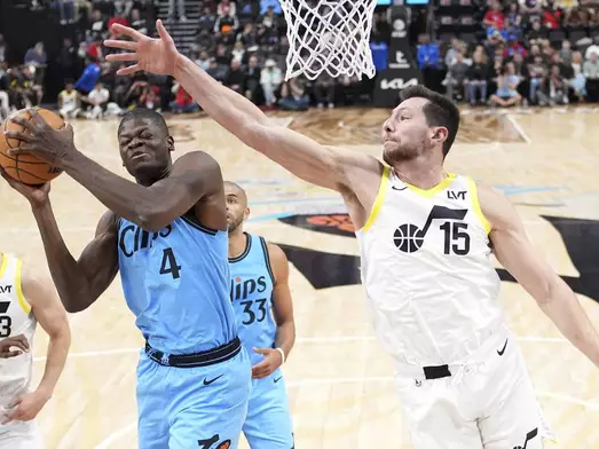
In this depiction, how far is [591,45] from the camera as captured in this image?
23979mm

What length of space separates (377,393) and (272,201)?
657cm

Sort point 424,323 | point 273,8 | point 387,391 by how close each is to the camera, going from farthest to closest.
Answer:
1. point 273,8
2. point 387,391
3. point 424,323

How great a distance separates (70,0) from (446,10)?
32.3 feet

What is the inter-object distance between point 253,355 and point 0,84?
18.4m

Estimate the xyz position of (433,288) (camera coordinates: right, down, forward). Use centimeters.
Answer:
(51, 24, 379)

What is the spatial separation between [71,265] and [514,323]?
18.3 ft

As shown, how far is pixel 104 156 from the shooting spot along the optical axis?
1694 cm

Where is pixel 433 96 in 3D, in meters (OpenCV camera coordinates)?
(0.55, -0.52, 4.04)

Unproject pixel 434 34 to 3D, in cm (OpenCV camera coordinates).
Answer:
(349, -489, 2555)

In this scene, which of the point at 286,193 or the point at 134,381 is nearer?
the point at 134,381

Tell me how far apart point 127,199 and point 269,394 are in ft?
6.00

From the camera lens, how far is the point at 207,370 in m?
3.91

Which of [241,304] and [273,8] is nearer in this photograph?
[241,304]

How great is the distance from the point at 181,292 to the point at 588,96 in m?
21.7

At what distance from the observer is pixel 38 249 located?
11.3m

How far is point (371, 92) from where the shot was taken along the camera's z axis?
79.3 feet

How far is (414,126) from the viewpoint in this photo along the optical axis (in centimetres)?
396

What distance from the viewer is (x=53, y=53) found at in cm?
2569

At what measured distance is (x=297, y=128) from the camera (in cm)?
1966

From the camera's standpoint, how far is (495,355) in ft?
12.6

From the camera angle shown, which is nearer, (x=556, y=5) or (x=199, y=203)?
(x=199, y=203)

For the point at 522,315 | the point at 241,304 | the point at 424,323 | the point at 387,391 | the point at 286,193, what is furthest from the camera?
the point at 286,193
